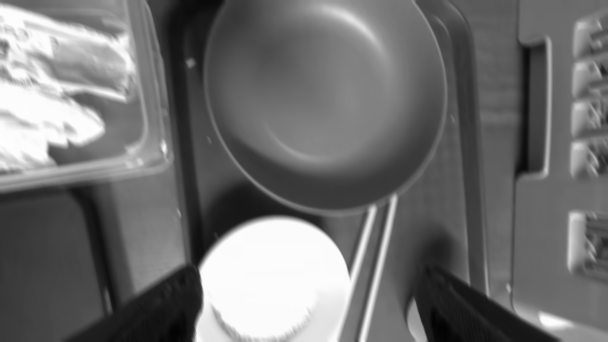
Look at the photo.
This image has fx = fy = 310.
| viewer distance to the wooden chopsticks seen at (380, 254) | 305mm |
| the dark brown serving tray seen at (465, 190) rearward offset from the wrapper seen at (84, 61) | 127mm |
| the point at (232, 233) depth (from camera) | 223mm |
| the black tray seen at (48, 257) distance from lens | 226mm |
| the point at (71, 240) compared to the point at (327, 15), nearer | The point at (71, 240) |
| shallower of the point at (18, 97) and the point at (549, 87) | The point at (18, 97) |
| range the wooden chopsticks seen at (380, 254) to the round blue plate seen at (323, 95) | 164mm |
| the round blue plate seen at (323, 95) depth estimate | 285mm |
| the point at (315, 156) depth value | 285mm |
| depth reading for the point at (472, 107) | 325mm |
